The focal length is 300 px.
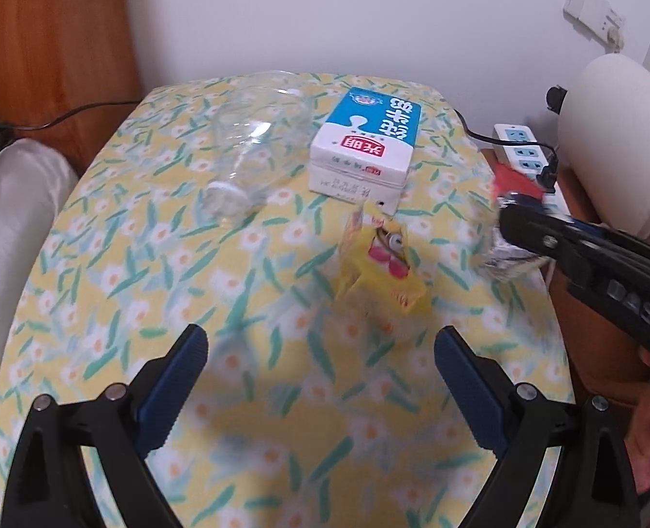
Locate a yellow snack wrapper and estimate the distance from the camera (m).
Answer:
(382, 271), 0.135 m

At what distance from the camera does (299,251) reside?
17.8cm

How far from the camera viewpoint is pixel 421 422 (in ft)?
0.418

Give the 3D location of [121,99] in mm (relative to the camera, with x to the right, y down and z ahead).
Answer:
(-259, -206, 268)

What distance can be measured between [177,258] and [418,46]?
39.6 cm

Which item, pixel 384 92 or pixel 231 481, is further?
pixel 384 92

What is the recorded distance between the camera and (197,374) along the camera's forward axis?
9.9 centimetres

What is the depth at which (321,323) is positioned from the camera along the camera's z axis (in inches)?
6.08

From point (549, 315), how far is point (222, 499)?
8.80 inches

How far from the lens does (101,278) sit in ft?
0.498

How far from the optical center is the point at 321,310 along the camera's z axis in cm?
15.8

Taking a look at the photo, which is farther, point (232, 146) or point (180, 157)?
point (180, 157)

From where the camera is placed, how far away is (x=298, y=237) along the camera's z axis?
18.4 cm

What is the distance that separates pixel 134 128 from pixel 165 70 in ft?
0.494

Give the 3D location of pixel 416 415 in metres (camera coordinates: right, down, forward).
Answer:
(0.046, 0.076, 0.130)

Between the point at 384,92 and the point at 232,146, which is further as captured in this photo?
the point at 384,92

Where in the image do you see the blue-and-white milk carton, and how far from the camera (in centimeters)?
(365, 141), 17.6 centimeters

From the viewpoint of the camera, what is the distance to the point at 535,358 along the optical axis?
0.478ft

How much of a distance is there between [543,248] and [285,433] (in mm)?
145

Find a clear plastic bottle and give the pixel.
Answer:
[253, 150]
